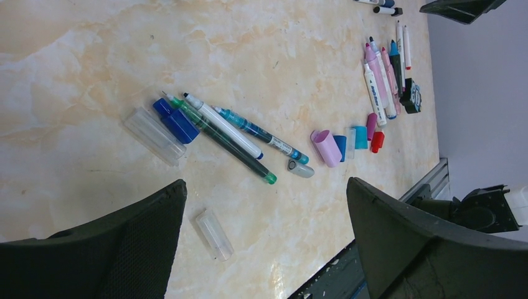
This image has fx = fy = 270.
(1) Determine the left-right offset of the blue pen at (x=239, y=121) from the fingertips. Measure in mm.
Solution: 24 millimeters to the left
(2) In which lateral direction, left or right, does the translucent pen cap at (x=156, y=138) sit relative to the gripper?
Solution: left
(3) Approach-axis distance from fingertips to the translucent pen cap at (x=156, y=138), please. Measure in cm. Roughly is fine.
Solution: 4 centimeters
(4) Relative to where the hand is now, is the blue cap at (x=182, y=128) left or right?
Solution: left
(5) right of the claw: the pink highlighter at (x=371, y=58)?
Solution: yes
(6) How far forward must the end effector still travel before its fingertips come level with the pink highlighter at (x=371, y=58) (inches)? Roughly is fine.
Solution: 11 inches
